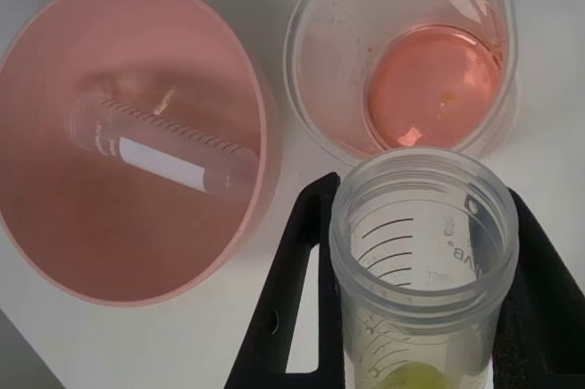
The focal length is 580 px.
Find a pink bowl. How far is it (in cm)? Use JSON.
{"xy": [123, 235], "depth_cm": 31.6}
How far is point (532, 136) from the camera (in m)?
0.29
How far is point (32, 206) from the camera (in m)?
0.29
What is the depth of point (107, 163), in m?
0.33
